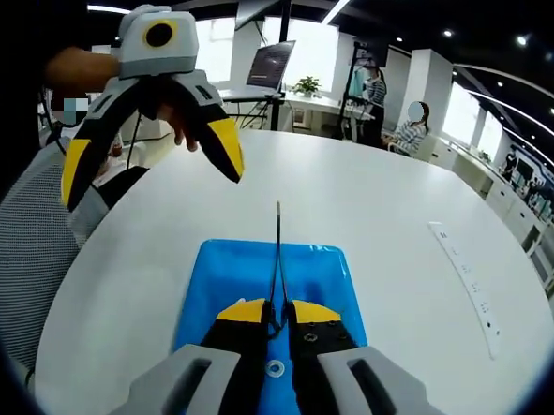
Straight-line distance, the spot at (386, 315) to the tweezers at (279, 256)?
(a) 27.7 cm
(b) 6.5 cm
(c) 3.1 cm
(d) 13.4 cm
d

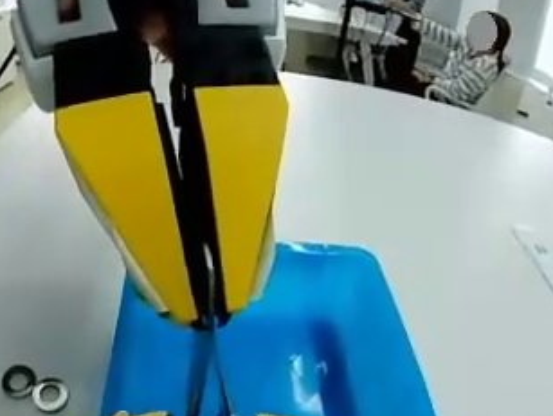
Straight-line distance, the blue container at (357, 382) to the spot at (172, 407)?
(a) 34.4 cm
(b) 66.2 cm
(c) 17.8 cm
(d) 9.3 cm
d

